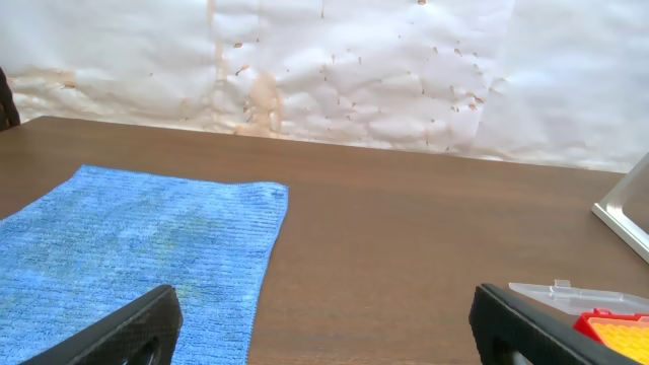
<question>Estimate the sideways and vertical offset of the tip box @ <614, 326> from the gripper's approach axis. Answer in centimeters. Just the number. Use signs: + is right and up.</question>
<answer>(+20.7, -12.3)</answer>
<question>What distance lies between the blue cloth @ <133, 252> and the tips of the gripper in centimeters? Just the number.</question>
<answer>30.6</answer>
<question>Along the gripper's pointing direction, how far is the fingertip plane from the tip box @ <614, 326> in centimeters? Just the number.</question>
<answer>10.7</answer>
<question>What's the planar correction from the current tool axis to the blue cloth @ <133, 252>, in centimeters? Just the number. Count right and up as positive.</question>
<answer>(-20.1, -13.8)</answer>
